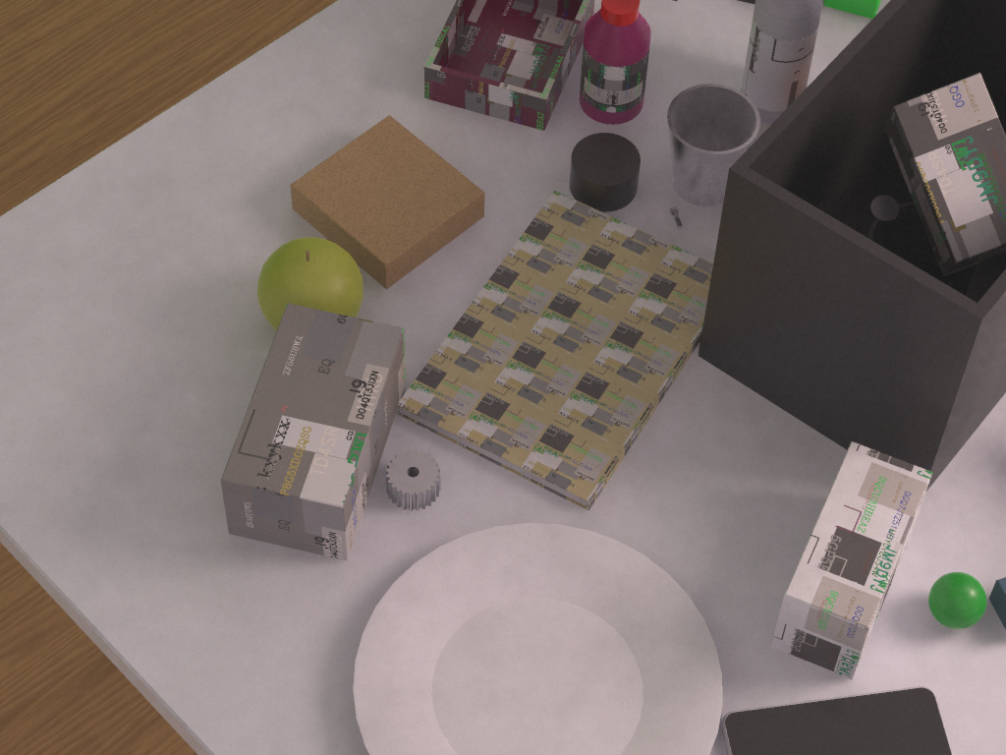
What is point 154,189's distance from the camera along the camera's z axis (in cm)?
177.1

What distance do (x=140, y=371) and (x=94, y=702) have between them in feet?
2.030

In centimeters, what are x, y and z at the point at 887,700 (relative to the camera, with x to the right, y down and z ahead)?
(26.3, 22.0, 152.1)

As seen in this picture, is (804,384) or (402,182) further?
(402,182)

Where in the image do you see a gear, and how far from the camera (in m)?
[413,480], 1.596 m

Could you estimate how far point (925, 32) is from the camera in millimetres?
1689

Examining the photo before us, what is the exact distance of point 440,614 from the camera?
5.084 feet

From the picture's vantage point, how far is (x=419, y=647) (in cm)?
153.5

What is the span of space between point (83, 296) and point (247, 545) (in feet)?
0.850

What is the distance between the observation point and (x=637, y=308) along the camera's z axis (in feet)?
5.574

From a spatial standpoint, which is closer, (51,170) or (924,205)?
(924,205)

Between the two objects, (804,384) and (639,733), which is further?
(804,384)

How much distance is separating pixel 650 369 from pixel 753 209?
7.46 inches

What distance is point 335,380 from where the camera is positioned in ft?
5.187

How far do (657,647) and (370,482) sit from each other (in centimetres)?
24.1

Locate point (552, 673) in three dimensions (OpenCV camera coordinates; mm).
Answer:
(34, 204, 1531)

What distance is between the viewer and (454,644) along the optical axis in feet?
5.059

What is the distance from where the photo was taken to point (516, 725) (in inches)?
59.37
